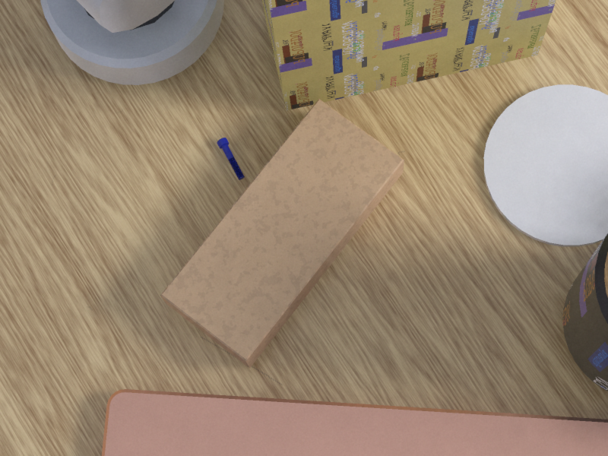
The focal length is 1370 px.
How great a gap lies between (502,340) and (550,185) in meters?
0.092

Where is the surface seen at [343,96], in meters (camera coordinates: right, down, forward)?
(0.023, -0.076, 0.792)

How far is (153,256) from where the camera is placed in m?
0.776

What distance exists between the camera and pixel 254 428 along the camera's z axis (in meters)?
0.737

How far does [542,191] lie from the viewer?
772 millimetres

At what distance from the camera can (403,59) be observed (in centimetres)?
75.6

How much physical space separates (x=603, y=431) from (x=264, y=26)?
0.302 m

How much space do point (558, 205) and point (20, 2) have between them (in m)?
0.339

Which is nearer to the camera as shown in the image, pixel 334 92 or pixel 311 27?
pixel 311 27

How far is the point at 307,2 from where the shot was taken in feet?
2.148

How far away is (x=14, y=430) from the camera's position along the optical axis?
0.755 meters

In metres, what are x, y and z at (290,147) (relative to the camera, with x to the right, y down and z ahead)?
(-0.007, -0.045, 0.761)

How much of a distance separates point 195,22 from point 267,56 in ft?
0.172

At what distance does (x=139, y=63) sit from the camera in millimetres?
771

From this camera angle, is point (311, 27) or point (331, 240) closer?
point (311, 27)

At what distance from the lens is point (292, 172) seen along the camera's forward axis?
0.757 m

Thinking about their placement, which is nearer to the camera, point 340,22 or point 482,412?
point 340,22
